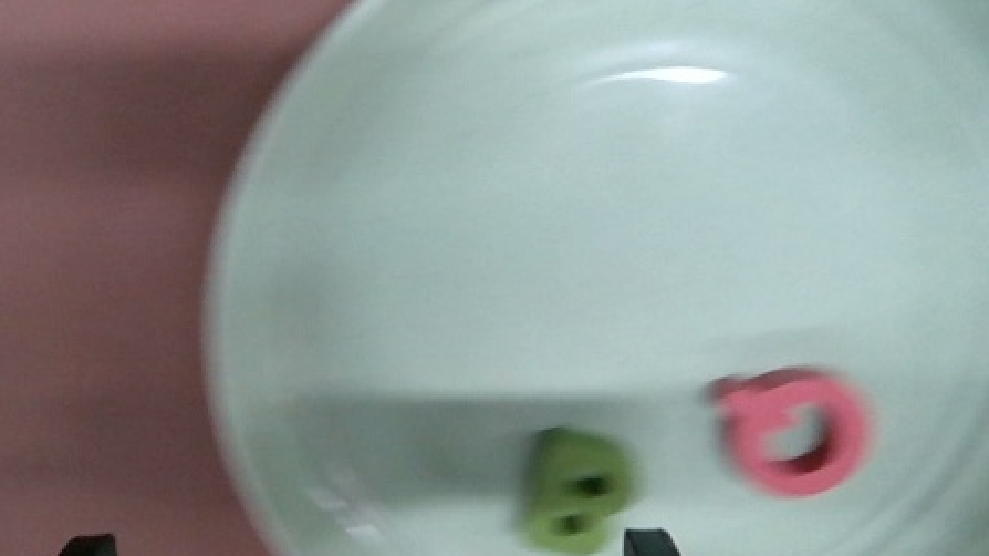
[request] To help someone find the green letter located at x=574, y=492, should I tell them to look right of the red letter located at x=795, y=433 in the image?
[reply] No
[request] To push the red letter located at x=795, y=433 toward the green letter located at x=574, y=492, should I put my hand on the right or left side of the red letter located at x=795, y=433, as seen from the camera?
[reply] Right
